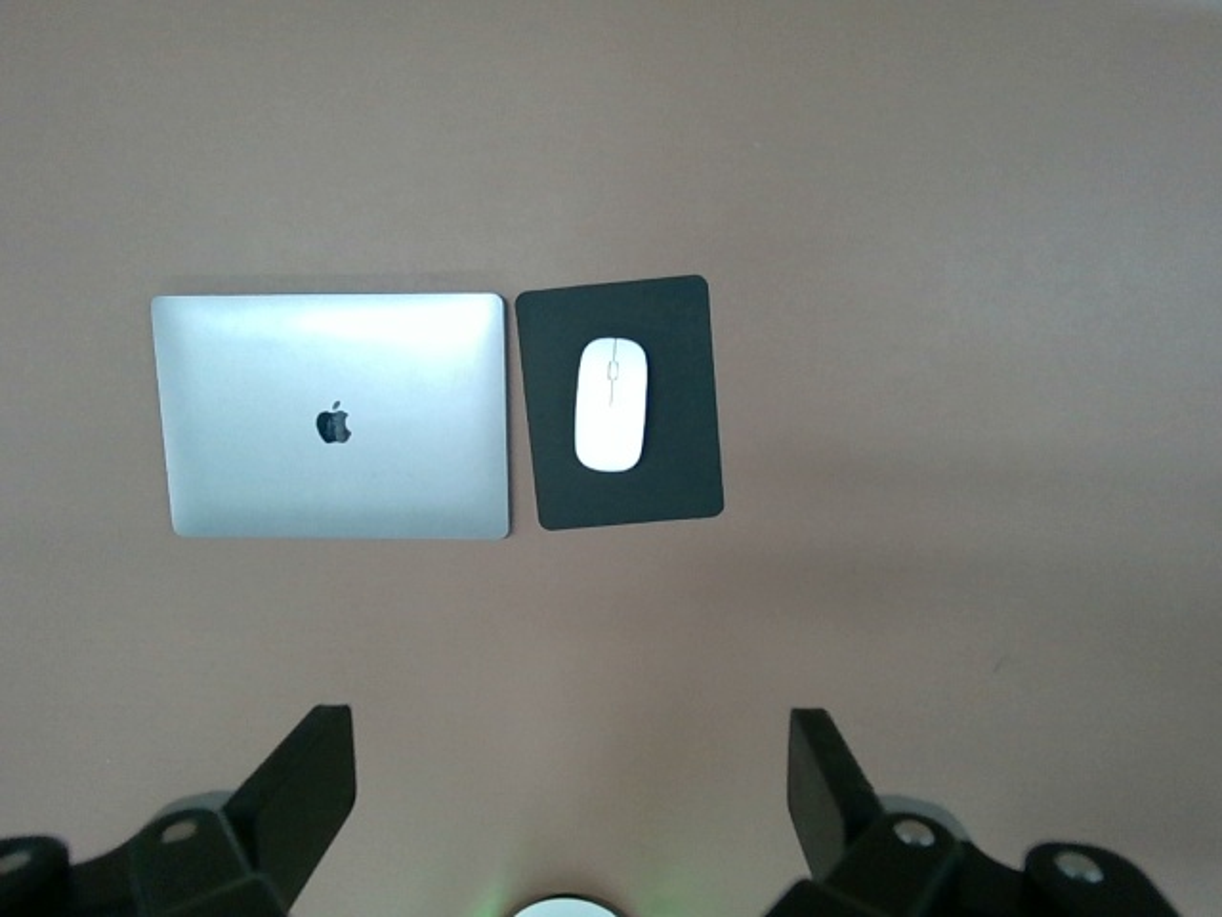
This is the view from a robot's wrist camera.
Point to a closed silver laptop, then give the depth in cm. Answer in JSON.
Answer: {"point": [337, 411], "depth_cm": 63.9}
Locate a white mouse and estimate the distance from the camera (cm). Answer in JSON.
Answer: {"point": [610, 405], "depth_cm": 62.3}
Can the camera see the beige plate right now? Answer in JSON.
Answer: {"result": false}
